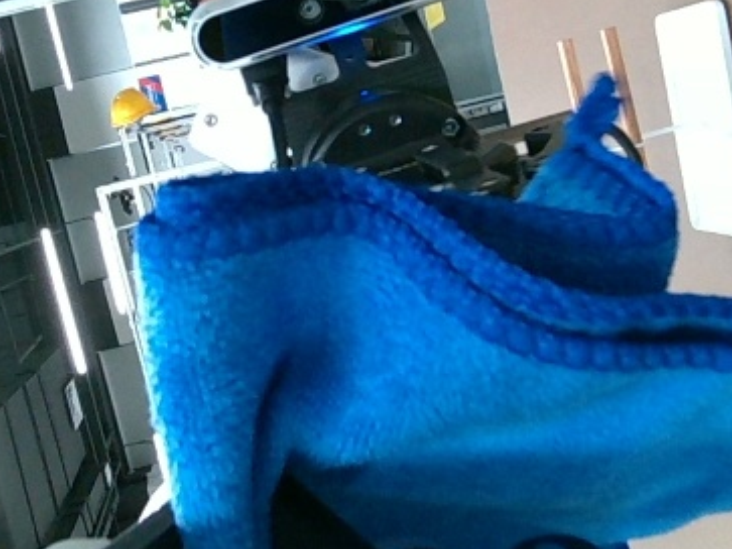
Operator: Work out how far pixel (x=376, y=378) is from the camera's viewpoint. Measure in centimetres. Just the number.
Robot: 12.9
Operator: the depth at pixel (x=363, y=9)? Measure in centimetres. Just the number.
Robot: 24.0
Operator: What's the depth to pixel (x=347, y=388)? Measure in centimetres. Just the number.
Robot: 12.9
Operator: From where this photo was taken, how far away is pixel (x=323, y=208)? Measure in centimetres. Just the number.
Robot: 11.5
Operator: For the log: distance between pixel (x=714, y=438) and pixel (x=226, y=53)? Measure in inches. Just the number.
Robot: 6.6
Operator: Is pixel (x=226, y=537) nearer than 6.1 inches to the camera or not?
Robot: Yes.
